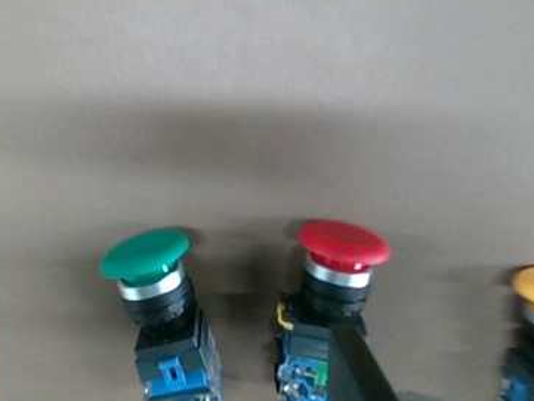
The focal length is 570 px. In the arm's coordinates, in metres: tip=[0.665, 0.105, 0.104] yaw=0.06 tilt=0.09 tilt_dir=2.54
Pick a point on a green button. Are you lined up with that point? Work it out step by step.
Green button: at (138, 261)
Going straight down, the gripper lands at: (194, 244)
Offset right in the picture ≈ -0.021 m
Offset up in the picture ≈ 0.001 m
Picture right, in the arm's axes = (cos(yaw), sin(yaw)) = (cos(0.06), sin(0.06)) = (0.998, 0.060)
Picture up, in the arm's axes = (-sin(yaw), cos(yaw)) = (-0.060, 0.998)
Move = offset right * picture right + offset up * picture up = -0.021 * (0.998, 0.060) + 0.001 * (-0.060, 0.998) = (-0.021, 0.000) m
Target = tip + move = (0.665, 0.105) + (-0.021, 0.000) = (0.644, 0.105) m
Length of the move = sqrt((-0.021)^2 + 0.000^2) = 0.021 m
Lined up (within 0.02 m)? 0.021 >= 0.02, so no
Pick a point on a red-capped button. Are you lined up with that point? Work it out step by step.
Red-capped button: at (349, 247)
Going straight down, the gripper lands at: (194, 244)
Offset right in the picture ≈ 0.066 m
Offset up in the picture ≈ 0.005 m
Picture right, in the arm's axes = (cos(yaw), sin(yaw)) = (cos(0.06), sin(0.06)) = (0.998, 0.060)
Picture up, in the arm's axes = (-sin(yaw), cos(yaw)) = (-0.060, 0.998)
Move = offset right * picture right + offset up * picture up = 0.066 * (0.998, 0.060) + 0.005 * (-0.060, 0.998) = (0.066, 0.009) m
Target = tip + move = (0.665, 0.105) + (0.066, 0.009) = (0.731, 0.114) m
Length of the move = sqrt(0.066^2 + 0.009^2) = 0.067 m
Lined up (within 0.02 m)? 0.067 >= 0.02, so no
